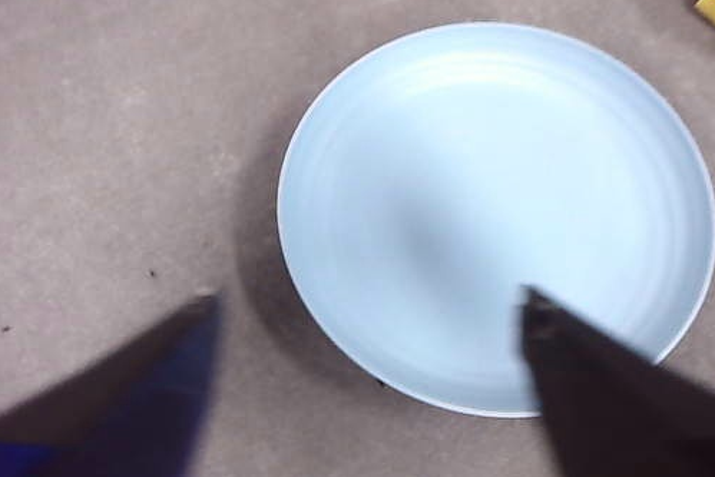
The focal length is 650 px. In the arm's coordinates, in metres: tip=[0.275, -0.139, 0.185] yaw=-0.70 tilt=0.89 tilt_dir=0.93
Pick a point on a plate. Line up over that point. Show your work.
Plate: pixel (482, 161)
Going straight down, the gripper lands at: (400, 443)
Offset right in the picture ~ 0.047 m
Offset up in the picture ~ 0.134 m
Picture right, in the arm's axes = (cos(yaw), sin(yaw)) = (cos(-0.70), sin(-0.70)) = (0.765, -0.644)
Picture up, in the arm's axes = (-sin(yaw), cos(yaw)) = (0.644, 0.765)
Move = offset right * picture right + offset up * picture up = 0.047 * (0.765, -0.644) + 0.134 * (0.644, 0.765) = (0.122, 0.072) m
Target = tip + move = (0.275, -0.139) + (0.122, 0.072) = (0.397, -0.067) m
Length of the move = sqrt(0.122**2 + 0.072**2) = 0.142 m
Lined up before moving (within 0.02 m)? 0.142 >= 0.02, so no
